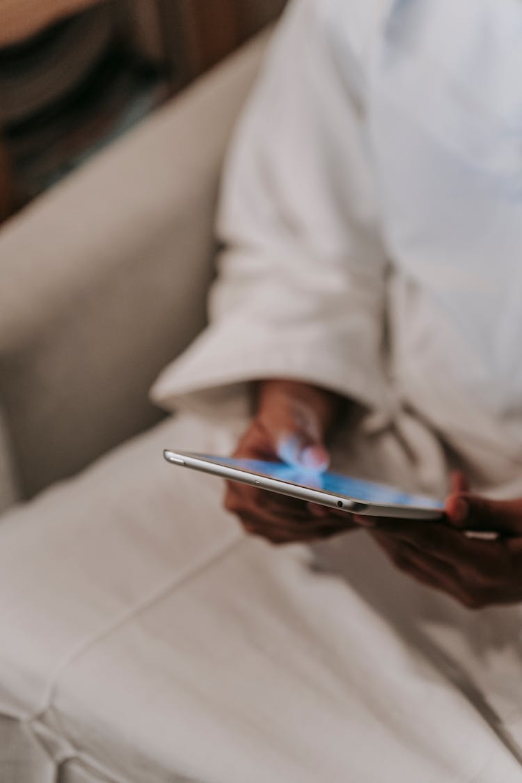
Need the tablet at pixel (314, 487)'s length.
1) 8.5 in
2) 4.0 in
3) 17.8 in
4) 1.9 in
1

